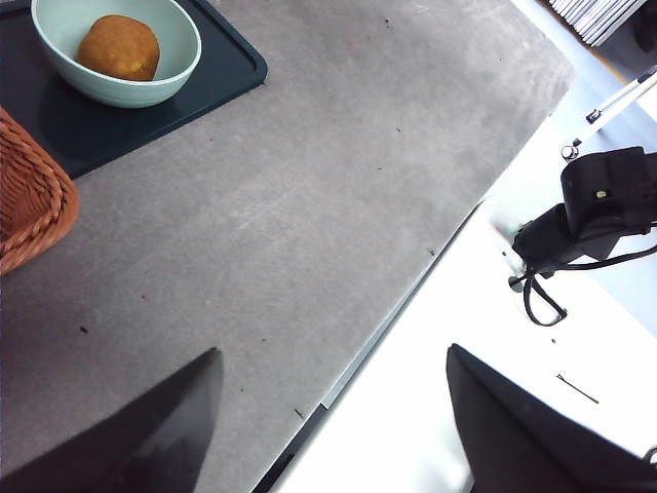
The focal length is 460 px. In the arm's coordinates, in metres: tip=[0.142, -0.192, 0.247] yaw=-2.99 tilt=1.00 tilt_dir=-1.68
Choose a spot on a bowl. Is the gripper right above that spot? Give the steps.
Bowl: pixel (182, 70)
Where the gripper would land: (202, 479)
Error right in the picture ≈ -0.074 m
Error up in the picture ≈ 0.300 m
Picture right, in the arm's axes = (cos(yaw), sin(yaw)) = (cos(-2.99), sin(-2.99)) = (-0.989, -0.151)
Picture up, in the arm's axes = (-sin(yaw), cos(yaw)) = (0.151, -0.989)
Move = error right · picture right + error up · picture up = -0.074 · (-0.989, -0.151) + 0.300 · (0.151, -0.989) = (0.118, -0.286) m
Target = tip + move = (0.142, -0.192) + (0.118, -0.286) = (0.260, -0.478) m
Distance to move = √(0.118² + (-0.286)²) = 0.309 m
Lined up (within 0.02 m)? 0.309 ≥ 0.02, so no
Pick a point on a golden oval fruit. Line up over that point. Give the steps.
Golden oval fruit: pixel (119, 48)
Where the gripper would land: (202, 479)
Error right in the picture ≈ -0.120 m
Error up in the picture ≈ 0.286 m
Picture right, in the arm's axes = (cos(yaw), sin(yaw)) = (cos(-2.99), sin(-2.99)) = (-0.989, -0.151)
Picture up, in the arm's axes = (-sin(yaw), cos(yaw)) = (0.151, -0.989)
Move = error right · picture right + error up · picture up = -0.120 · (-0.989, -0.151) + 0.286 · (0.151, -0.989) = (0.162, -0.265) m
Target = tip + move = (0.142, -0.192) + (0.162, -0.265) = (0.304, -0.457) m
Distance to move = √(0.162² + (-0.265)²) = 0.311 m
Lined up to begin with (within 0.02 m)? 0.311 ≥ 0.02, so no
